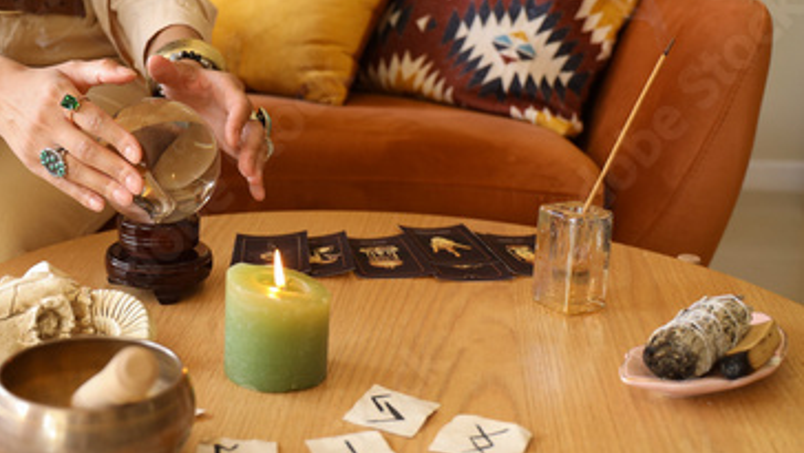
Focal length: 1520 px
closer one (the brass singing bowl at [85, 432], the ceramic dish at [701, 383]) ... brass singing bowl
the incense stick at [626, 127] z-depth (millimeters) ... 1164
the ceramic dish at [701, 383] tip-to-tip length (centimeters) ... 10.9
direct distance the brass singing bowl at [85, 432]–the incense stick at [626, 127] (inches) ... 20.6
